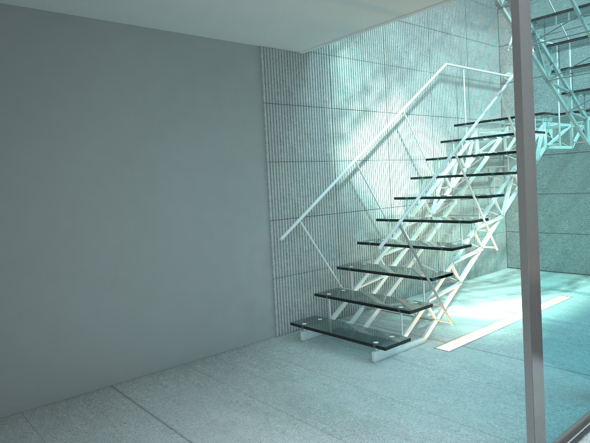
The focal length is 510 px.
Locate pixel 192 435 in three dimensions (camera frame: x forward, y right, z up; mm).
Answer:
(2191, -441, -992)

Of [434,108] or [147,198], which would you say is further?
[434,108]

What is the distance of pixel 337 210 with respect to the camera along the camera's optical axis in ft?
12.9

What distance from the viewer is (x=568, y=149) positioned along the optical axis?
1994 millimetres

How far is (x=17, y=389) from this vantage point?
2.51 m

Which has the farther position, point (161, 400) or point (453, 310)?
point (453, 310)

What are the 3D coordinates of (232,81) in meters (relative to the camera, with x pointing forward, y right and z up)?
(3.34, -0.41, 0.80)

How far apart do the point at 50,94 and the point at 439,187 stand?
10.3 feet

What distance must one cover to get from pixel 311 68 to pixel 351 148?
2.29 feet

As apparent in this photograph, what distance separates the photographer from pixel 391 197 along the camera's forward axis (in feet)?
14.3

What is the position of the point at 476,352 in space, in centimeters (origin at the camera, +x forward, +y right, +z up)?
(303, 108, -88)

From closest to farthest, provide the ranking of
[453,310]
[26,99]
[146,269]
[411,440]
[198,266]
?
[411,440]
[26,99]
[146,269]
[198,266]
[453,310]

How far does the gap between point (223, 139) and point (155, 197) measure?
60 centimetres

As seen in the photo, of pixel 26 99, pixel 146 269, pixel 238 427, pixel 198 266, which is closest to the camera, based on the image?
pixel 238 427

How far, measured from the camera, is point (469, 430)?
210 cm

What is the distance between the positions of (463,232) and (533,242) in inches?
135

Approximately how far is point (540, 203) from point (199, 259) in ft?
6.64

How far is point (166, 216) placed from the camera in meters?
3.03

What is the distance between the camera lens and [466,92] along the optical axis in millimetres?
5160

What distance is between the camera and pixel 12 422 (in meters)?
2.41

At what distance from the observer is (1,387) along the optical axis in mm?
2467

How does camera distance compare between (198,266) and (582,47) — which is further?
(198,266)

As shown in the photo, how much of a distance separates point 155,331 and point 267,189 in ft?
3.87
